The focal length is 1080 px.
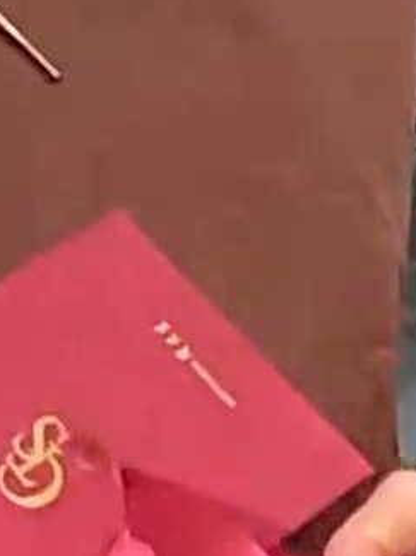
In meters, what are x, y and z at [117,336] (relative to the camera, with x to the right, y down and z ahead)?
(-0.033, 0.021, 0.389)

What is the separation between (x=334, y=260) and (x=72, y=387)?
0.124 meters

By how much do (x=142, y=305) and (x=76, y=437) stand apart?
2.28 inches

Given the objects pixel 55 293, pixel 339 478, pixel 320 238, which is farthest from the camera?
pixel 320 238

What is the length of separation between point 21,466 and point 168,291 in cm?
8.7

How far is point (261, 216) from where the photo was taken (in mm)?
450

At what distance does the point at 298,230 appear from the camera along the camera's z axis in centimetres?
44.5

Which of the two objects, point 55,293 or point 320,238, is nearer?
point 55,293

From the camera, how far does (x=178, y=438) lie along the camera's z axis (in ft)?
1.209

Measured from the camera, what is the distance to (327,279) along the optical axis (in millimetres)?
435

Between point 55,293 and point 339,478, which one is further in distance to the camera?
point 55,293

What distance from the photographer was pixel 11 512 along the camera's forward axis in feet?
1.143

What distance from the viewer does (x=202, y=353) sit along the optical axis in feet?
1.275

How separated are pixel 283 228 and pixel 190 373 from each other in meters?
0.091

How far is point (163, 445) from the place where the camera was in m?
0.366

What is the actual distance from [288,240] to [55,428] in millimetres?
133

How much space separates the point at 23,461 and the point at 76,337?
0.052 meters

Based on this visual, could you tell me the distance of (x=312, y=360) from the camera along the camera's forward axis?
0.425 m

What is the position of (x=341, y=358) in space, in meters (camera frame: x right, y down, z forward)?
(0.051, 0.031, 0.423)

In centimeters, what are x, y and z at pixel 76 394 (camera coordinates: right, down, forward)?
(-4.6, 4.0, 37.3)

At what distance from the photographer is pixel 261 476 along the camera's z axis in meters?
0.361

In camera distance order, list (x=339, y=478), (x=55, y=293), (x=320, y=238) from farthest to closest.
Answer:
(x=320, y=238) → (x=55, y=293) → (x=339, y=478)
